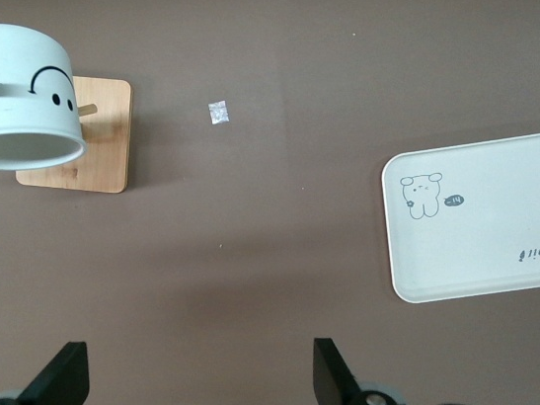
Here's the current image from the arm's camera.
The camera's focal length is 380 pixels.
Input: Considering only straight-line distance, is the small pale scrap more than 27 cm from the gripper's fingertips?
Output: Yes
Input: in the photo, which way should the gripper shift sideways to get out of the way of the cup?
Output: right
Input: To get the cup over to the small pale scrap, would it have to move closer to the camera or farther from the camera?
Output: farther
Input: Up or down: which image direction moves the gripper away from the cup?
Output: down
